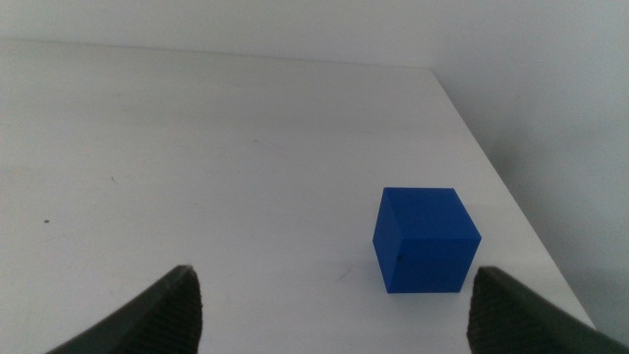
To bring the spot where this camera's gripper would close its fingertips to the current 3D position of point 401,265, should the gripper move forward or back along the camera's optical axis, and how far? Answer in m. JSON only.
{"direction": "forward", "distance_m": 0.164}

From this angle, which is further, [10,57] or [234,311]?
[10,57]

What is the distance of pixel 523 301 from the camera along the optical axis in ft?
0.309

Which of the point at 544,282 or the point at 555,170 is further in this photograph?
the point at 555,170

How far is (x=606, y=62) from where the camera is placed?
0.469m

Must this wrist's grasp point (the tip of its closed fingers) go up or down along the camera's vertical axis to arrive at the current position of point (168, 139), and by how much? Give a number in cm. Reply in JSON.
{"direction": "up", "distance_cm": 6.7}

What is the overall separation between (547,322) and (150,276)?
0.261 metres

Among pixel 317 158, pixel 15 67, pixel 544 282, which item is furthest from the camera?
pixel 15 67

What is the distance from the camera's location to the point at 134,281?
290mm

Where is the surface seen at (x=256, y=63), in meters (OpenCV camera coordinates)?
(-0.079, -0.152, 0.600)

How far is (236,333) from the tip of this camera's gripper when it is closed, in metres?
0.168

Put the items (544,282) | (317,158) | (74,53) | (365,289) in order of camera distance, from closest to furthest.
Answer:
1. (365,289)
2. (544,282)
3. (317,158)
4. (74,53)

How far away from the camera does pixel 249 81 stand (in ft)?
1.813

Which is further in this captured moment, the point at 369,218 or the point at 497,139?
the point at 497,139

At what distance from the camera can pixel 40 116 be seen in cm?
43.7

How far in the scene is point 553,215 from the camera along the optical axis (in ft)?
1.755

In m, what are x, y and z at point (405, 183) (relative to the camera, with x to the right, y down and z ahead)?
(0.083, 0.007, 0.409)

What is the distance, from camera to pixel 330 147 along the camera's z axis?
0.446 metres

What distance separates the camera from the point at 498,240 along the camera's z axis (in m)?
0.356

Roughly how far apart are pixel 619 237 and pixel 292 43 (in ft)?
1.454

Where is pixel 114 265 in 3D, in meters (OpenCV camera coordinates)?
(-0.134, 0.060, 0.299)

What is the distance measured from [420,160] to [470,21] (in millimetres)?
272

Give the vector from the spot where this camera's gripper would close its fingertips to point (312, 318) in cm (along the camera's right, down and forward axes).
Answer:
(-0.8, 5.8, 16.1)

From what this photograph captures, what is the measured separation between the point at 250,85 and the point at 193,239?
271 millimetres

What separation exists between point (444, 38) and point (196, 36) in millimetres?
340

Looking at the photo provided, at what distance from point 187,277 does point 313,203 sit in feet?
0.880

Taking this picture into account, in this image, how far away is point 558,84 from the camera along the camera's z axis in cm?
54.7
